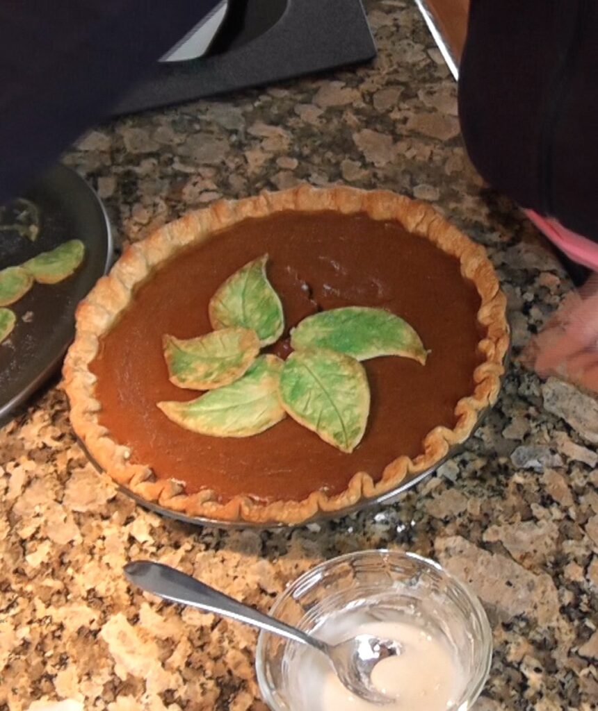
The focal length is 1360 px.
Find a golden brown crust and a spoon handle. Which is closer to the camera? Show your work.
Golden brown crust: at (206, 228), depth ≈ 83.8 cm
Spoon handle: at (206, 598), depth ≈ 67.5 cm
Comparison: 67.5 < 83.8
Closer to the camera: spoon handle
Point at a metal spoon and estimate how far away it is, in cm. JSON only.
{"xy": [214, 600], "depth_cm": 67.4}
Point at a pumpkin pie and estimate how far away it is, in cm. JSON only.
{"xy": [306, 285], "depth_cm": 80.6}
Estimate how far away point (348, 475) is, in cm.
72.4
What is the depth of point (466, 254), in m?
0.787
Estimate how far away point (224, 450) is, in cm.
74.7
